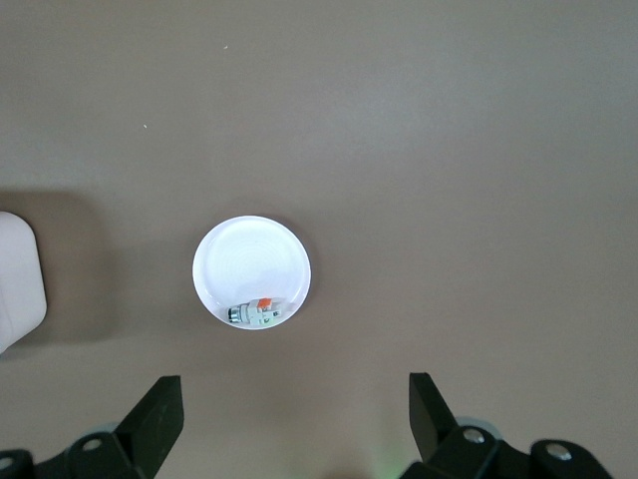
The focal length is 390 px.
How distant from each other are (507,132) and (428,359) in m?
0.384

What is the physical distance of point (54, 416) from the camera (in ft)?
2.216

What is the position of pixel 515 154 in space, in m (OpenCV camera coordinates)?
(0.295, -0.132, 0.582)

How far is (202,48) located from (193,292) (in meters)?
0.373

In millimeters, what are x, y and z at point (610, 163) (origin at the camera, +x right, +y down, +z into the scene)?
(442, -119, 583)

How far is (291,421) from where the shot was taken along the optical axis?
0.674 m

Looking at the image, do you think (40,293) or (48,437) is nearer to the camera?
(40,293)

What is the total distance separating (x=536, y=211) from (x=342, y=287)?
1.074 ft

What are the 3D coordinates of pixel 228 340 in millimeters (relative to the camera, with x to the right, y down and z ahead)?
(-155, 167, 645)

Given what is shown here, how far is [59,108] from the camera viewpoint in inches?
22.63

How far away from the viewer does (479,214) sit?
1.969 feet

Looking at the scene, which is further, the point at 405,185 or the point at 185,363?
the point at 185,363

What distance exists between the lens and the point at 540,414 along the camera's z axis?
26.28 inches

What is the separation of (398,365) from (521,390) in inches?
8.68

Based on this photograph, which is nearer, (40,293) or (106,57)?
(106,57)

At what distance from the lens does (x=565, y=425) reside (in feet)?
2.201

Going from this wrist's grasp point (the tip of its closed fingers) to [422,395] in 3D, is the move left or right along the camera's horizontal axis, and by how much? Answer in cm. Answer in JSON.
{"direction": "right", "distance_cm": 4.5}

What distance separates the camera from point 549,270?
617 mm

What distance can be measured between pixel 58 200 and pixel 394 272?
54.4 centimetres

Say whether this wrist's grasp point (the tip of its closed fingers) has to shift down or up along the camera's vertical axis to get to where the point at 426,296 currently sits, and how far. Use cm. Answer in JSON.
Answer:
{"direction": "down", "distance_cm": 3.1}

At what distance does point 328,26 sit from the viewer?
1.803ft

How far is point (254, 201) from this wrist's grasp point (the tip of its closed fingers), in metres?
0.462

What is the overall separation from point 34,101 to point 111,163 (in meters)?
0.140

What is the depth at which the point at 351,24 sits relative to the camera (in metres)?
0.549

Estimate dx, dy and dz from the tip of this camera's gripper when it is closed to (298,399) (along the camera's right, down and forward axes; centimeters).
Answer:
(-2.9, 21.4, 50.2)
